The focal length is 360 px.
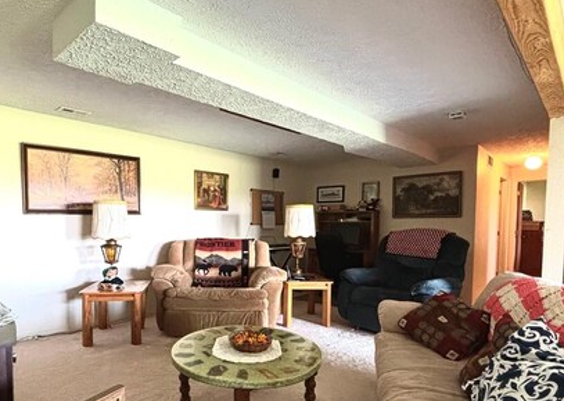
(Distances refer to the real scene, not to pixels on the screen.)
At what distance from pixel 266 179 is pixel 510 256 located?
4.23m

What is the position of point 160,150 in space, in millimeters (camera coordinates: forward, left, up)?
(4014, 1444, 570)

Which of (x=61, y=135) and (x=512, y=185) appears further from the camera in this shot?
(x=512, y=185)

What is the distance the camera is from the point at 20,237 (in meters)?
2.82

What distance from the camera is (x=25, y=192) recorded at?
286cm

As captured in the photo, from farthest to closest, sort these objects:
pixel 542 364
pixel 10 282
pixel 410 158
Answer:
pixel 410 158 > pixel 10 282 > pixel 542 364

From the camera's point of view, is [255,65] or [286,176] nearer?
[255,65]

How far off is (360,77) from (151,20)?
142cm

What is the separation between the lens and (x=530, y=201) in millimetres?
7677

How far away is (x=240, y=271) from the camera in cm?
385

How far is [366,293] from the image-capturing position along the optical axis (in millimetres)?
3616

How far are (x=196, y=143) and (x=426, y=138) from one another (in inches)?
106

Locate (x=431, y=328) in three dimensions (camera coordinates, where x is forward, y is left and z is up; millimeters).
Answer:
(2118, -821, -732)

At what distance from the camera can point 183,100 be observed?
9.16 feet

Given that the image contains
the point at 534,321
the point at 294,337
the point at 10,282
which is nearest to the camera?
the point at 534,321

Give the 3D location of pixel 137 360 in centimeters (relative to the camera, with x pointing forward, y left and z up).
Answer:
(253, 112, -124)

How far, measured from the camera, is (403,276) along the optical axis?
4057mm

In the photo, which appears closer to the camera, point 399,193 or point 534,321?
point 534,321

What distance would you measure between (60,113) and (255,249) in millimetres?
2390

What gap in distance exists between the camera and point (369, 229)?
5.07 meters

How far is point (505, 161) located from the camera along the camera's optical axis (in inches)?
235

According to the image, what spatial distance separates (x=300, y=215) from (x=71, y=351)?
8.36 ft

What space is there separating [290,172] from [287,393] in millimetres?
4104
